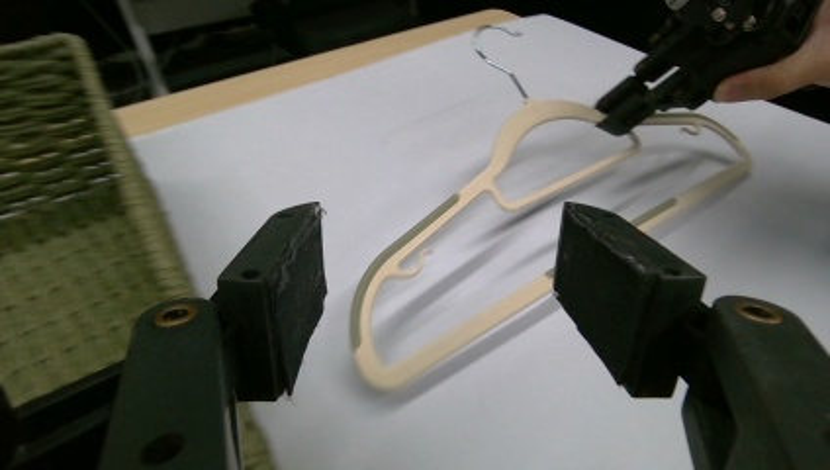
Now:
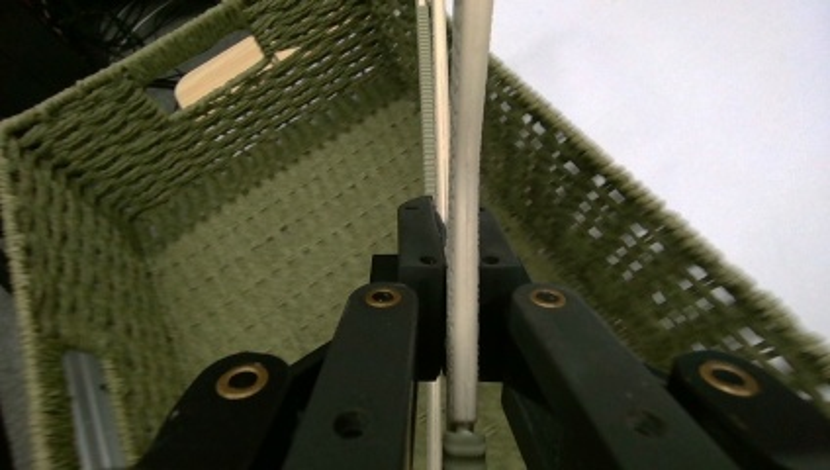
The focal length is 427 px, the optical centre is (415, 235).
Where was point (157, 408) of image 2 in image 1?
out of view
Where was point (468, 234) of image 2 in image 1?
moved
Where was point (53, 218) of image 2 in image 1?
out of view
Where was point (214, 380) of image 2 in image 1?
on the gripper
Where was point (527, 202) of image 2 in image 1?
hidden
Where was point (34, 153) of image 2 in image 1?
out of view
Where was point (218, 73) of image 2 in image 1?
out of view
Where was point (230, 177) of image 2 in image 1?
out of view
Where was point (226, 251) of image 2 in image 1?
out of view
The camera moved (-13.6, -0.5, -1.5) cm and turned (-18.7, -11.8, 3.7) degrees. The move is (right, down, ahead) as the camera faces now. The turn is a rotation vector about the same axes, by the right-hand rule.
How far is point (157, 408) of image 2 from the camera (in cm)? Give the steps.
Same point in image 1: out of view, so can't triangulate
Depth by eye ≈ 24.3 cm
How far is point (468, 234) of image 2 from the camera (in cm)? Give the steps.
Same point in image 1: it moved, so can't triangulate
Depth by eye ≈ 7.5 cm
